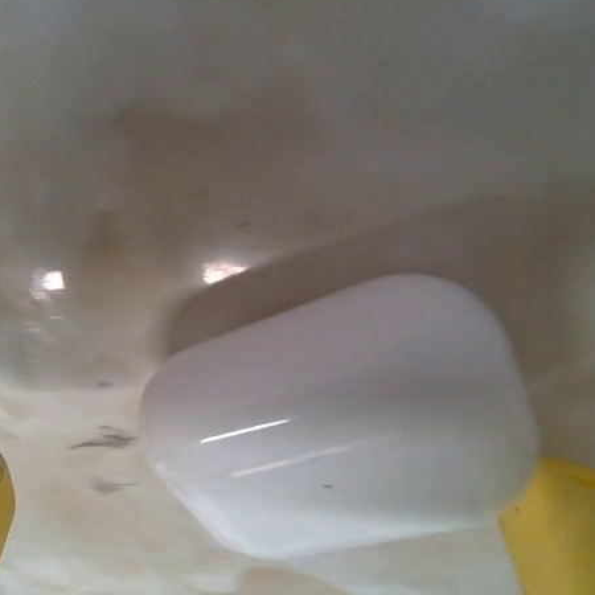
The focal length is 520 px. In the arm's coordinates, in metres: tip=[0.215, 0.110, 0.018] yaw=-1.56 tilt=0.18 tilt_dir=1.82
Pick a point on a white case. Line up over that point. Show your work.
White case: at (337, 410)
Where the gripper would land: (255, 479)
Offset right in the picture ≈ 0.013 m
Offset up in the picture ≈ 0.021 m
Picture right, in the arm's axes = (cos(yaw), sin(yaw)) = (cos(-1.56), sin(-1.56)) = (0.011, -1.000)
Picture up, in the arm's axes = (-sin(yaw), cos(yaw)) = (1.000, 0.011)
Move = offset right * picture right + offset up * picture up = 0.013 * (0.011, -1.000) + 0.021 * (1.000, 0.011) = (0.021, -0.013) m
Target = tip + move = (0.215, 0.110) + (0.021, -0.013) = (0.236, 0.097) m
Distance to move = sqrt(0.021^2 + (-0.013)^2) = 0.025 m
Lined up to begin with (within 0.02 m)? 0.025 >= 0.02, so no
